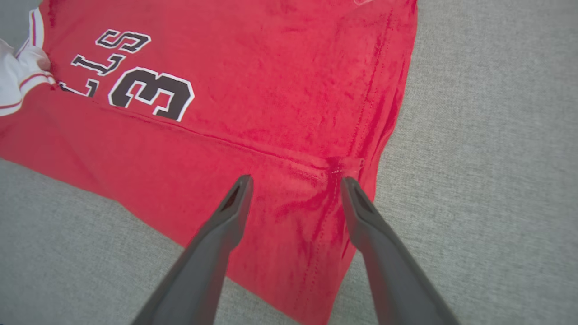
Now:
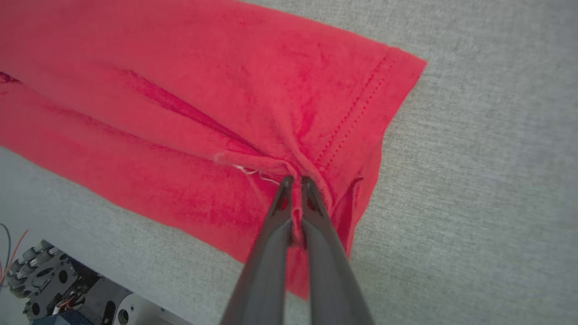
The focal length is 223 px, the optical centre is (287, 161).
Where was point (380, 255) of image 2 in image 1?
out of view
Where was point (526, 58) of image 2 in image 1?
[494, 227]
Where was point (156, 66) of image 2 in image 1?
[168, 205]
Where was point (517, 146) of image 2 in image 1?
[491, 311]
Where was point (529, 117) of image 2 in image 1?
[500, 283]
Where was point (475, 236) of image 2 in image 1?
out of view
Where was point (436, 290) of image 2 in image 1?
out of view
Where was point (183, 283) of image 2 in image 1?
out of view
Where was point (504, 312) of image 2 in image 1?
out of view
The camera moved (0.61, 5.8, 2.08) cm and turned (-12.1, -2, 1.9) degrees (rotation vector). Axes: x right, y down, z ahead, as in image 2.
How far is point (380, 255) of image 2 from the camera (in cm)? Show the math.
Same point in image 1: out of view, so can't triangulate
Depth by eye ≈ 11.3 cm
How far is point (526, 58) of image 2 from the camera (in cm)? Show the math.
Same point in image 1: (494, 227)
Lens distortion: too large to triangulate
Depth by eye ≈ 10.1 cm
